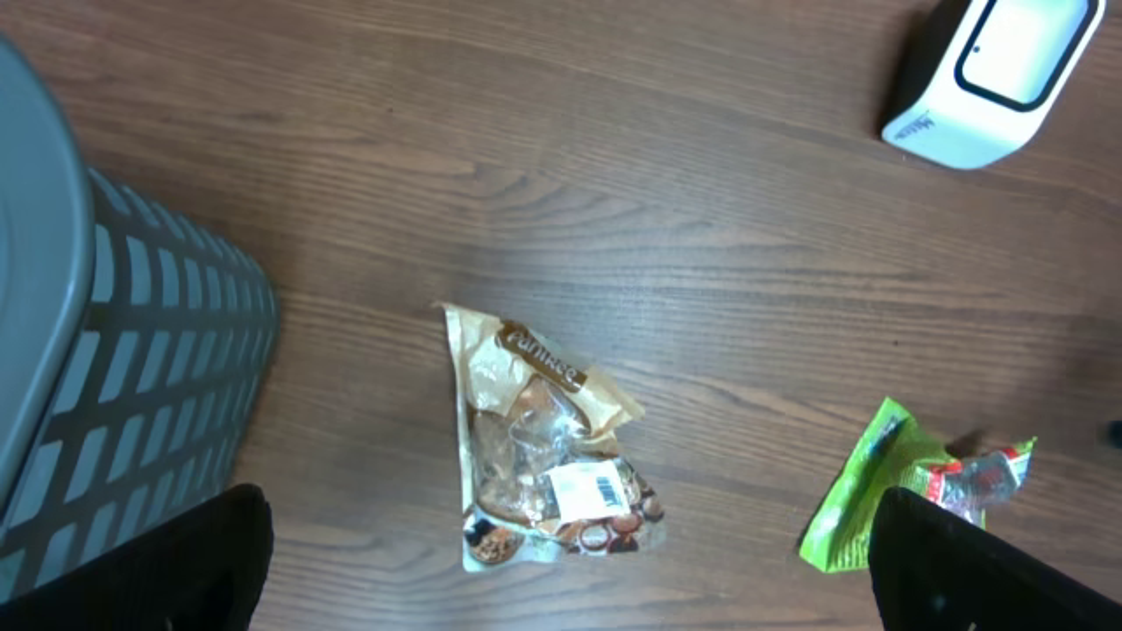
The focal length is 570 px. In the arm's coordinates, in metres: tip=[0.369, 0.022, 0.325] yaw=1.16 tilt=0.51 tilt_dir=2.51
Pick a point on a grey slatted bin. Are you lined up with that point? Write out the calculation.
Grey slatted bin: at (137, 304)
Spot straight below the gripper: (509, 381)
Offset right in the image ≈ -0.142 m
Offset up in the image ≈ 0.042 m
Image right, in the arm's axes = (cos(yaw), sin(yaw)) = (cos(1.16), sin(1.16)) = (0.399, 0.917)
Image up, in the arm's axes = (-sin(yaw), cos(yaw)) = (-0.917, 0.399)
Move = offset right × image right + offset up × image up = -0.142 × (0.399, 0.917) + 0.042 × (-0.917, 0.399) = (-0.095, -0.113) m
Target = tip + move = (0.369, 0.022) + (-0.095, -0.113) = (0.274, -0.091) m
Length of the move = √((-0.095)² + (-0.113)²) = 0.148 m
Lined up (within 0.02 m)? 0.148 ≥ 0.02, so no
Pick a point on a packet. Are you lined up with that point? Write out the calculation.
Packet: at (558, 500)
Spot straight below the gripper: (509, 381)
Offset right in the image ≈ 0.035 m
Offset up in the image ≈ -0.081 m
Image right, in the arm's axes = (cos(yaw), sin(yaw)) = (cos(1.16), sin(1.16)) = (0.399, 0.917)
Image up, in the arm's axes = (-sin(yaw), cos(yaw)) = (-0.917, 0.399)
Move = offset right × image right + offset up × image up = 0.035 × (0.399, 0.917) + (-0.081) × (-0.917, 0.399) = (0.088, 0.000) m
Target = tip + move = (0.369, 0.022) + (0.088, 0.000) = (0.457, 0.022) m
Length of the move = √(0.088² + 0.000²) = 0.088 m
Lined up (within 0.02 m)? 0.088 ≥ 0.02, so no
